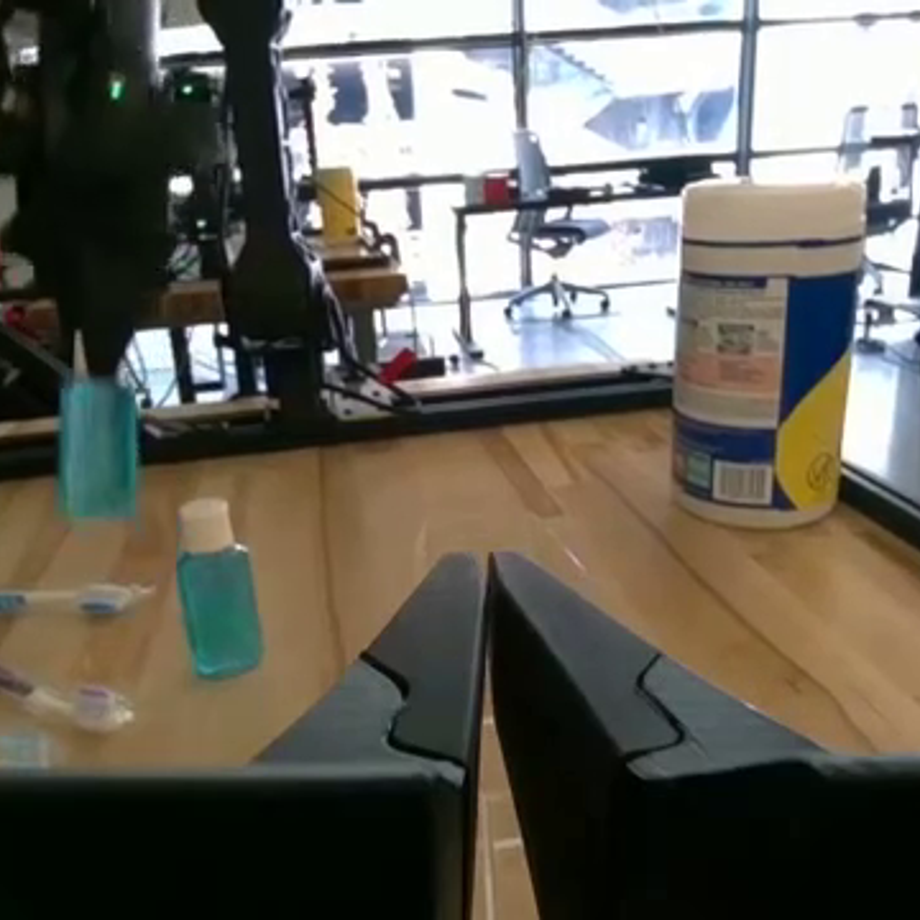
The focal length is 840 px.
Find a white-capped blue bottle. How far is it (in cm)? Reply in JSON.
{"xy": [213, 560], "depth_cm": 39.7}
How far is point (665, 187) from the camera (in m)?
4.29
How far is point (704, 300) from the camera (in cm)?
49.5
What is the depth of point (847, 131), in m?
4.06
